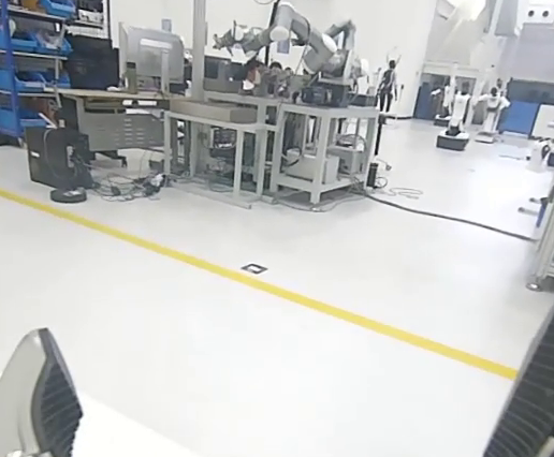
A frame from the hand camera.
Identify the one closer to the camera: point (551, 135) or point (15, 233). Point (15, 233).
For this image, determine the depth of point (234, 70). Approximately 468 centimeters.
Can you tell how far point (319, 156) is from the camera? Approximately 404 centimeters.
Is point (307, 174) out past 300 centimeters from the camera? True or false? True.
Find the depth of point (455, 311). Approximately 251 centimeters.
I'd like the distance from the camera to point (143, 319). Approximately 212 centimeters.
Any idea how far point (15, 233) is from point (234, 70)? Approximately 259 centimeters.
